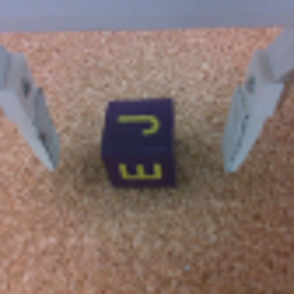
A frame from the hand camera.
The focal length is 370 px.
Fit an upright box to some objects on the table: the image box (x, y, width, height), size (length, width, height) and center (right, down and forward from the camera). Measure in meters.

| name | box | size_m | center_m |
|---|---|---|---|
| purple letter cube | [102, 98, 73, 88] | [0.036, 0.035, 0.036] | [-0.002, -0.001, 0.198] |

